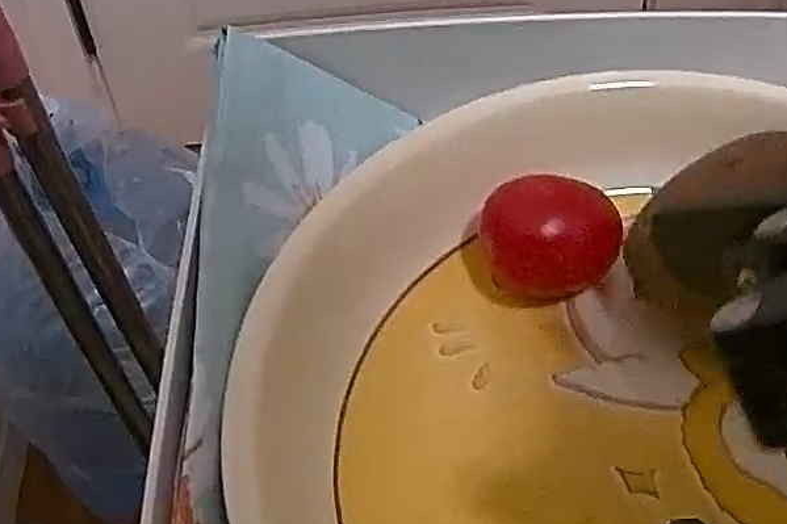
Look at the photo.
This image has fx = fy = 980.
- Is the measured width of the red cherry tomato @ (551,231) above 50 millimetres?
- nope
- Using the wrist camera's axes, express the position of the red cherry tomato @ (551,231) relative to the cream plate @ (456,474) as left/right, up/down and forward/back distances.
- right 24 millimetres, up 55 millimetres, forward 13 millimetres
